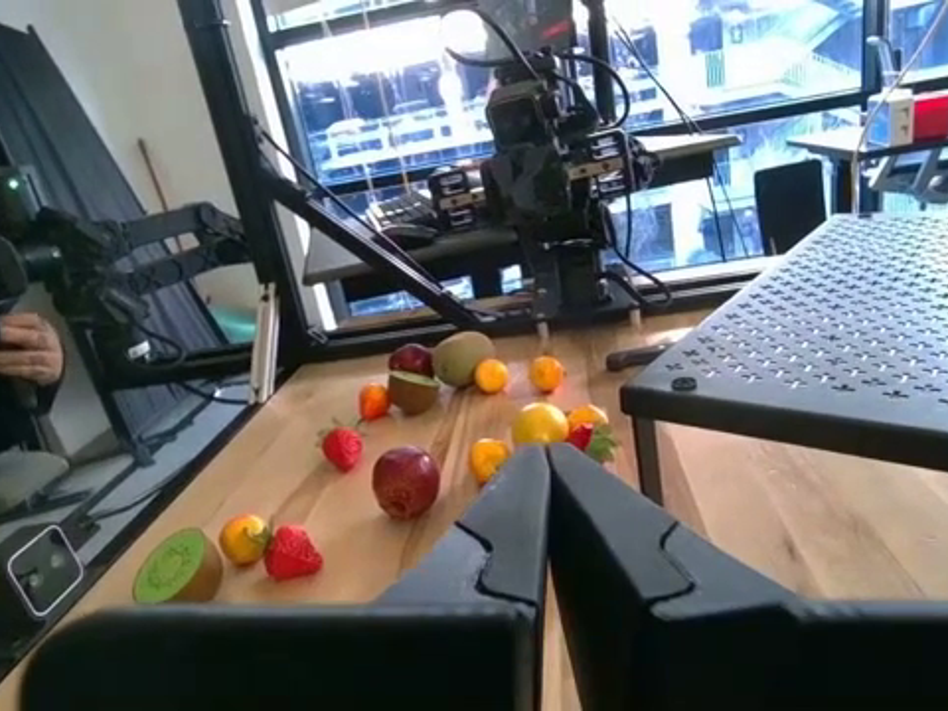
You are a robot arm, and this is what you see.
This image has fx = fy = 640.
**Select the object that is smaller in real life: the fruit @ <407, 473> or the red strawberry @ <293, 559>.**
the red strawberry

**Hey, how would you shift the red strawberry @ <293, 559> so it ends up where the fruit @ <407, 473> is? Use the camera's left/right, up/down and forward/back.**
right 0.066 meters; up 0.048 meters; forward 0.034 meters

